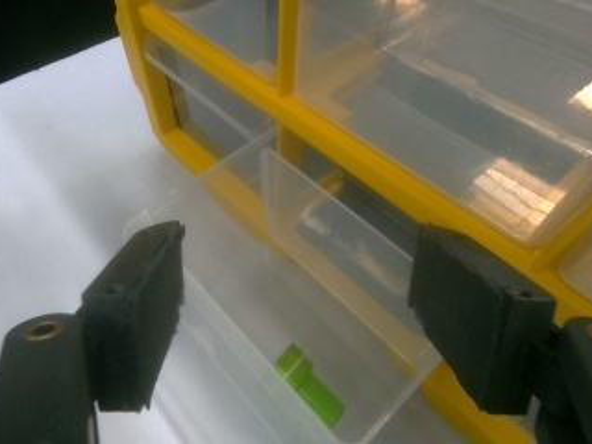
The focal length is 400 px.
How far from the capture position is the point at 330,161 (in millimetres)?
193

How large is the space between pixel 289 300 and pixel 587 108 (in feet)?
0.601

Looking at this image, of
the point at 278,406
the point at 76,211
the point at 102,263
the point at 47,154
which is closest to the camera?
the point at 278,406

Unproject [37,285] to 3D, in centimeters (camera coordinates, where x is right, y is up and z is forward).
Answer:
(-16.9, -4.2, 24.8)

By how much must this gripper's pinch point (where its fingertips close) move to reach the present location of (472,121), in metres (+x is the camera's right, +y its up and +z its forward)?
(0.057, 0.038, 0.019)

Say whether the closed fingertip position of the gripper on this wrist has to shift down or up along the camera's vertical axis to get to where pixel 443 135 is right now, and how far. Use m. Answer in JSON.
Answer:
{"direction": "up", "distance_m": 0.036}

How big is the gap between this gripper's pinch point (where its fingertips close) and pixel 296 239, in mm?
114

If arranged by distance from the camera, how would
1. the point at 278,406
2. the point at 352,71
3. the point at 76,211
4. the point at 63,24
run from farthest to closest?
the point at 63,24 > the point at 76,211 > the point at 352,71 > the point at 278,406

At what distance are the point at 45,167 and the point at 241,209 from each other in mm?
202

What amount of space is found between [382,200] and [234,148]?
0.118 m

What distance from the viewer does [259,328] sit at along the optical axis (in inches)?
9.53

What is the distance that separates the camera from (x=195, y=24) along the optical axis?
210 mm

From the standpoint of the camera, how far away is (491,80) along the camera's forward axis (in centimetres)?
12.2

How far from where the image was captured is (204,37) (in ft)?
0.681

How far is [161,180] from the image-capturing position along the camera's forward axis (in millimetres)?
306

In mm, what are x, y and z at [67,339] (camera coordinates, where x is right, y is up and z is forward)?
(-35, -18, 59)

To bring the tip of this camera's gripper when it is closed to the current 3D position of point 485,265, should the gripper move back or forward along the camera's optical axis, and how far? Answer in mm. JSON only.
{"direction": "back", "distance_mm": 29}

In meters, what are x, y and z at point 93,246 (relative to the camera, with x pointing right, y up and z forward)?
(-0.141, -0.017, 0.268)

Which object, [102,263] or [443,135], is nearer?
[443,135]

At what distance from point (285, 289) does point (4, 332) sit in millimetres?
175

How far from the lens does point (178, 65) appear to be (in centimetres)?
23.3

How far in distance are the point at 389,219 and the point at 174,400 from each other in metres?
0.150

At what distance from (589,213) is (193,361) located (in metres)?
0.196

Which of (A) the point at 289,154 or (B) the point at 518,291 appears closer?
(B) the point at 518,291

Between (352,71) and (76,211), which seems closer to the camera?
(352,71)

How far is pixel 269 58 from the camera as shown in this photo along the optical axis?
0.181 meters

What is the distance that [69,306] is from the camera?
24.1 cm
